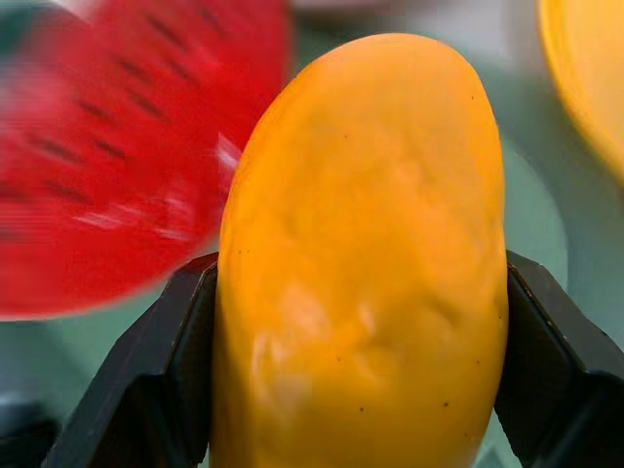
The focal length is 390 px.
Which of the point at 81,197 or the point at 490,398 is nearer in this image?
the point at 490,398

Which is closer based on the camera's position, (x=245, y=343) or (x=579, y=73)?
(x=245, y=343)

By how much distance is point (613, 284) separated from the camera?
0.384ft

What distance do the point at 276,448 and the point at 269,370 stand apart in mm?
12

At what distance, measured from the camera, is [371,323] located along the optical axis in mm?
59

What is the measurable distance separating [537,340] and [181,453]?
61 millimetres

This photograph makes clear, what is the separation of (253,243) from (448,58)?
5.3cm

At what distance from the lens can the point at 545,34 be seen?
13.4 centimetres

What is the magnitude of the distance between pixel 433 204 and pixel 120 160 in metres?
0.093

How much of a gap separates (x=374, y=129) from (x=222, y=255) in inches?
1.43

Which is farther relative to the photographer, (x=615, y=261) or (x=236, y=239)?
(x=615, y=261)

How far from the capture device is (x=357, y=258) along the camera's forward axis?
61mm

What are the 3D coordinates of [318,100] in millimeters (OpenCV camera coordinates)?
(2, -24, 70)

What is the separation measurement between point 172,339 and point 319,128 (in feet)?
0.141

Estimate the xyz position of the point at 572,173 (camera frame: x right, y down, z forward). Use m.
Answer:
(0.090, -0.020, 0.128)

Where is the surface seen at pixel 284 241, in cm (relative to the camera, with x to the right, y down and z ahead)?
(-0.4, 0.1, 6.4)

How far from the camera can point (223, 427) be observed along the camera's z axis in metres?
0.066

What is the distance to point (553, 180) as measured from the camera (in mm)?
129

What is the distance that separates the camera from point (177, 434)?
6.0 centimetres

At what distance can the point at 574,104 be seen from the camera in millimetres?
128

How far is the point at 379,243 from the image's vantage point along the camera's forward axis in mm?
61
